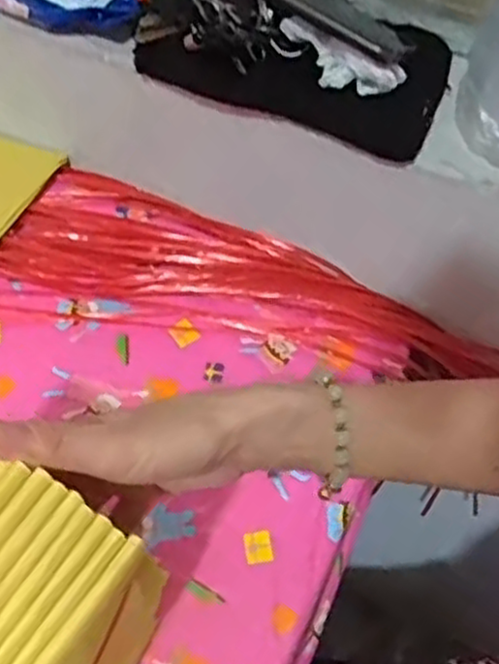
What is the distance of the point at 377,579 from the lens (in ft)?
3.738

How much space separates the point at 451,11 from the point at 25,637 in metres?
0.460

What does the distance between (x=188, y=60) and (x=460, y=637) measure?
0.964m

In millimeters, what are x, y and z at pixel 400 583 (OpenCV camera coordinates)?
(230, 382, 1123)

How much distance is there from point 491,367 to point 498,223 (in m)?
0.135

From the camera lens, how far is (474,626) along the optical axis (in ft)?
3.593

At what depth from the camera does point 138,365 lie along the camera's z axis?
1.834ft

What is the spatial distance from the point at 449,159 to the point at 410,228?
0.063m

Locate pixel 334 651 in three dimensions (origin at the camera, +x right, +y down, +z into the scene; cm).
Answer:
(14.1, 52.8, 121.0)

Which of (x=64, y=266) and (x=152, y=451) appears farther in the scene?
(x=64, y=266)

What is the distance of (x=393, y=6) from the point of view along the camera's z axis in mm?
529

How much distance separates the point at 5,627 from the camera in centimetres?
27.1

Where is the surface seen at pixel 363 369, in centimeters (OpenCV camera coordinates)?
(8.5, 2.8, 55.8)

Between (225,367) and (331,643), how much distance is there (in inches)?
32.38

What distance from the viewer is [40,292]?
58.3cm

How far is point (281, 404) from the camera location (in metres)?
0.347

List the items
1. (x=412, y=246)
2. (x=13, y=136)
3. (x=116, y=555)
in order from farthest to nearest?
(x=13, y=136) > (x=412, y=246) > (x=116, y=555)

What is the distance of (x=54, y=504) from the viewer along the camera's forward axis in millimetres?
292

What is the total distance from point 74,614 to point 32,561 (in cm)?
2.6

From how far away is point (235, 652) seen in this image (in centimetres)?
44.9

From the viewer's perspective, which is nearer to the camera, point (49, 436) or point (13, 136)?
point (49, 436)

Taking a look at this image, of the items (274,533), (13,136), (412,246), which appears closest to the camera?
(274,533)

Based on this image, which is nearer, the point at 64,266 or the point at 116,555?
the point at 116,555
